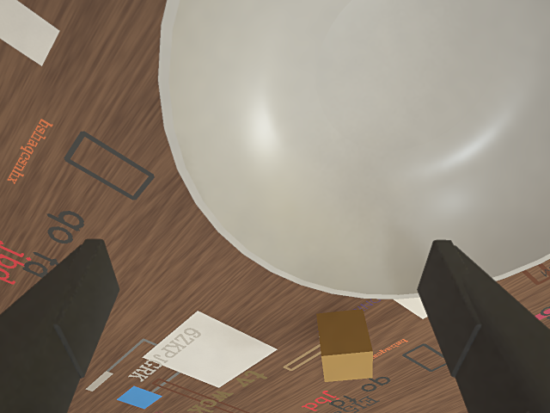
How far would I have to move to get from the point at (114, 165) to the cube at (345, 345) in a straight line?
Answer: 16.3 centimeters
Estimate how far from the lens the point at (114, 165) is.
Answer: 18.3 centimeters
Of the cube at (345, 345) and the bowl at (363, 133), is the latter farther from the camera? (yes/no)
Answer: No
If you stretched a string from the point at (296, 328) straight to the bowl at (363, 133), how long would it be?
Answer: 14.9 centimeters
